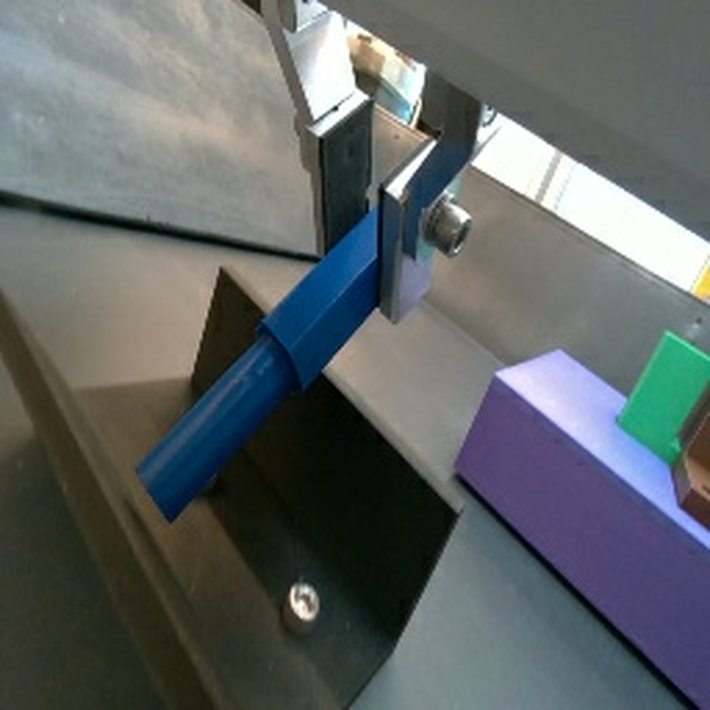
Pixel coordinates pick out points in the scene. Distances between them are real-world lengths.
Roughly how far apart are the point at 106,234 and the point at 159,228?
0.156 ft

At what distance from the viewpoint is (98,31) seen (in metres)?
0.303

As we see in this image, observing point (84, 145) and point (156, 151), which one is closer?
point (84, 145)

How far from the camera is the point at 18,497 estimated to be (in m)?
0.123

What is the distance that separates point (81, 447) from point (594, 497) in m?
0.220

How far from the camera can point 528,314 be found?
51.1 cm

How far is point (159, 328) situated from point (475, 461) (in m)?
0.181

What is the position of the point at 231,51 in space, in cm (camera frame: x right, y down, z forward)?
(-11.1, -21.9, 41.4)

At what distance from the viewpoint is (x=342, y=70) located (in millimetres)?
130

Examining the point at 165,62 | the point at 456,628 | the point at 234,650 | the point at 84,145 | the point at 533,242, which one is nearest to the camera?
the point at 234,650

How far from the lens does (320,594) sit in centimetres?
13.8

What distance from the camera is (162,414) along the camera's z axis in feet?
0.543

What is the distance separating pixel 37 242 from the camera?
231 mm

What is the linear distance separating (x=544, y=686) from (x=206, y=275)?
0.263m

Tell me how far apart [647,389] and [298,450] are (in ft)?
0.815

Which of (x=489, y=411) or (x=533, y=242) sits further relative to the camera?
(x=533, y=242)

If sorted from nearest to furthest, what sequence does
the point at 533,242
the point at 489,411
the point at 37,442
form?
the point at 37,442, the point at 489,411, the point at 533,242

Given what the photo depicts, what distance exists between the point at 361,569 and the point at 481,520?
4.53 inches

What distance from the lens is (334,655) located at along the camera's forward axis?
124 millimetres

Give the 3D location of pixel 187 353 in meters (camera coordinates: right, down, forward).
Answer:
(-0.081, 0.000, 0.220)

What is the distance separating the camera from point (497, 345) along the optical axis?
0.525 metres

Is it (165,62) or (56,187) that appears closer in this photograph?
(56,187)

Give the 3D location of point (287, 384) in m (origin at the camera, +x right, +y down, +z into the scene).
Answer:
(-0.018, 0.007, 0.130)
